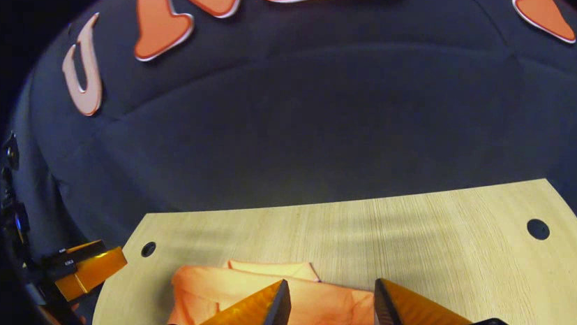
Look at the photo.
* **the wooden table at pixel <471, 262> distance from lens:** 8 in
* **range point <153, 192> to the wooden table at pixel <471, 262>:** 27 in
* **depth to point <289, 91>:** 11 in
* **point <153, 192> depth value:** 20 in
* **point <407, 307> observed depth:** 3 in
